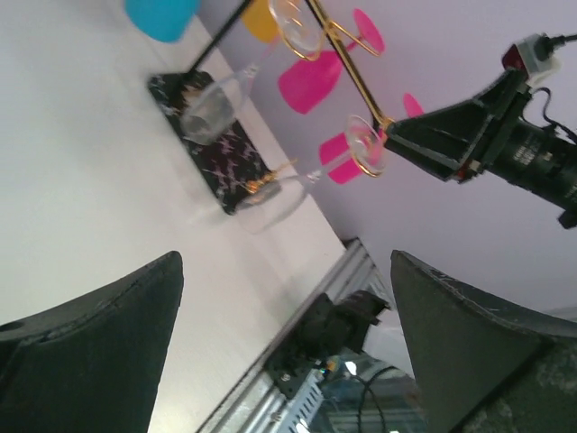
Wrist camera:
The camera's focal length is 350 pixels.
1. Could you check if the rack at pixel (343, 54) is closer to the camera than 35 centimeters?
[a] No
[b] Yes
a
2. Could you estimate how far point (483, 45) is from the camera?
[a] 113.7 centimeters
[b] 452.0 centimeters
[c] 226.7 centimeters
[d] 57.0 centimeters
d
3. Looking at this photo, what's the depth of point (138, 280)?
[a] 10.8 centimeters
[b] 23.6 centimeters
a
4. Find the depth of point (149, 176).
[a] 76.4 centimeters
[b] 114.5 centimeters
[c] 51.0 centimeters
c
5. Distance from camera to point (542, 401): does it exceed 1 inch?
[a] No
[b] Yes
b
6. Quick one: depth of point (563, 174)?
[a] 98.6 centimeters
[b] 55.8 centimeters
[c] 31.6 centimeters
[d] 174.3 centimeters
c
